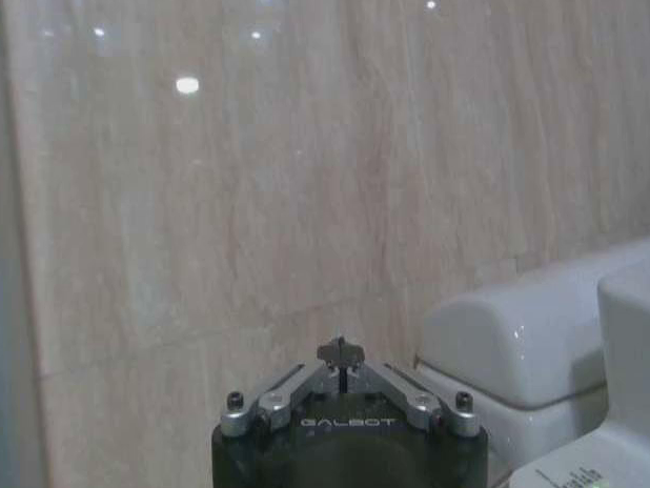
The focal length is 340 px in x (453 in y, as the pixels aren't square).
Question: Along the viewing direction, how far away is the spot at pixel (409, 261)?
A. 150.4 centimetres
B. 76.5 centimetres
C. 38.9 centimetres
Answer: C

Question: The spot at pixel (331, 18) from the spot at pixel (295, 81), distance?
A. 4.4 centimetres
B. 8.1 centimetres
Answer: B

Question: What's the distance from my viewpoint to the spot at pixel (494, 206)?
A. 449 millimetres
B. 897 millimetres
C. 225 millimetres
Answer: A

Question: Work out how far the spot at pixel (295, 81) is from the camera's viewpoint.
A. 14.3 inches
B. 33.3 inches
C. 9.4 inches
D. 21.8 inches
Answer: A

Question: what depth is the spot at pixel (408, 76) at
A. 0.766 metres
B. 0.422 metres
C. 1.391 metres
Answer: B

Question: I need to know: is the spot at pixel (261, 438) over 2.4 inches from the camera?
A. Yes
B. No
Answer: A

